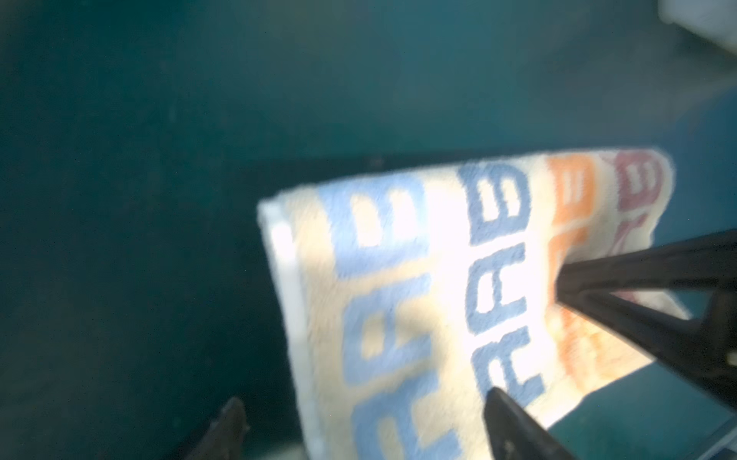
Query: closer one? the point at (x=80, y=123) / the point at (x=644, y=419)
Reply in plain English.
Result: It's the point at (x=80, y=123).
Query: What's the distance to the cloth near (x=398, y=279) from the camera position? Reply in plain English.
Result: 9 centimetres.
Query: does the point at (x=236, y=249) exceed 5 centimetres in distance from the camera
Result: Yep
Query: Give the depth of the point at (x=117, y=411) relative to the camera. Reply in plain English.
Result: The point at (x=117, y=411) sits about 8 centimetres away.
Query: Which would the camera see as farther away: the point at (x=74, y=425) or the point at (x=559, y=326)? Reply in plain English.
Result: That's the point at (x=559, y=326).
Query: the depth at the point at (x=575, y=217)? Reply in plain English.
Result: The camera is 14 centimetres from the point at (x=575, y=217).
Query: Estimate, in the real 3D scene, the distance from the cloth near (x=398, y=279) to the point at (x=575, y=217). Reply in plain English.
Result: They're about 11 centimetres apart.
